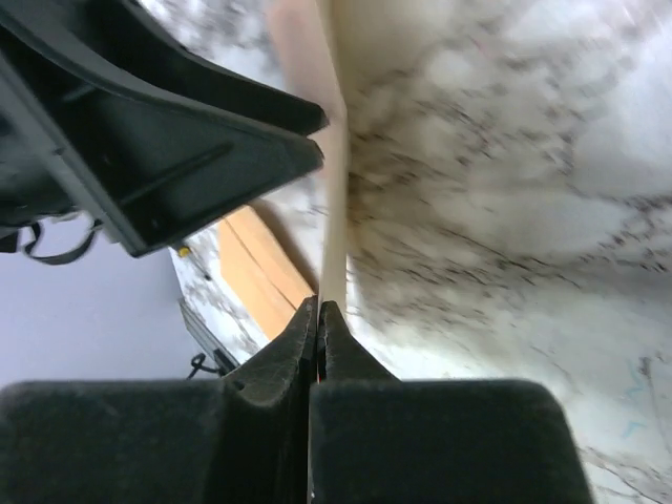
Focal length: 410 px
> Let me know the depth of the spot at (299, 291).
Measured from the camera, the spot at (299, 291) is 32.6 centimetres away.
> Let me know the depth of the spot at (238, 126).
Measured from the camera, the spot at (238, 126) is 15.7 centimetres away.
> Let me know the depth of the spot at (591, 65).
Measured from the camera, the spot at (591, 65) is 11.6 centimetres away.
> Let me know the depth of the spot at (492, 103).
Measured from the camera, the spot at (492, 103) is 14.4 centimetres away.
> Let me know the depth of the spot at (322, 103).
Measured from the camera, the spot at (322, 103) is 22.1 centimetres away.
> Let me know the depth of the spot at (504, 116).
Measured from the camera, the spot at (504, 116) is 14.3 centimetres away.
